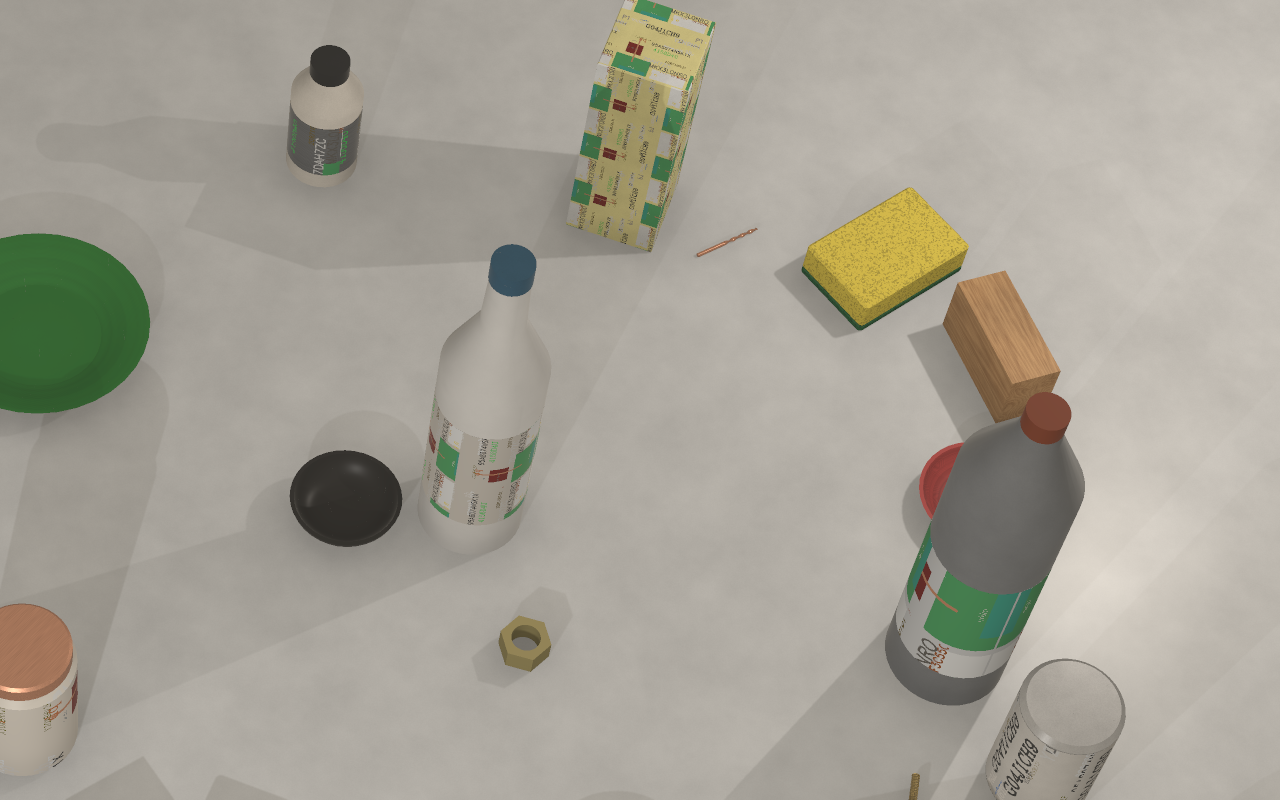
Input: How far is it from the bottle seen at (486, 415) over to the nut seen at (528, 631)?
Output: 19 cm
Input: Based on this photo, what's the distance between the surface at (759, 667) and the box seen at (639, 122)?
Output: 41 cm
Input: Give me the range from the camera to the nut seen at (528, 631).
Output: 228 cm
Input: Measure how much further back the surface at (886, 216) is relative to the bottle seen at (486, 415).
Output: 33 cm
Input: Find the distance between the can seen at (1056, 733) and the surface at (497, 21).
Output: 79 cm
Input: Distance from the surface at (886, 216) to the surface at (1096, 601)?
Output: 35 cm
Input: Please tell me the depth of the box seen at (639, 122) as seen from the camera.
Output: 238 cm
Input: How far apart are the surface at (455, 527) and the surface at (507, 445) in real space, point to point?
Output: 11 cm
